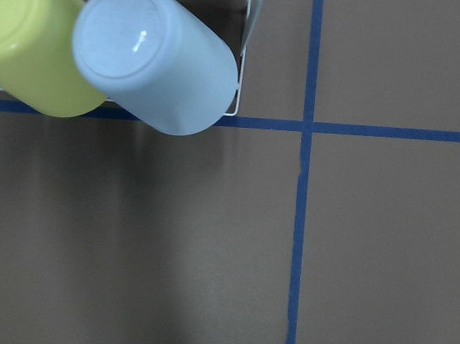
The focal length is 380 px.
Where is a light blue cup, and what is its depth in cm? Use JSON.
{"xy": [143, 51], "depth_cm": 17.5}
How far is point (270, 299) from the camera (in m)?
0.35
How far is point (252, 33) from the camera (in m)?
0.34
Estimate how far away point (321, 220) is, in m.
0.35
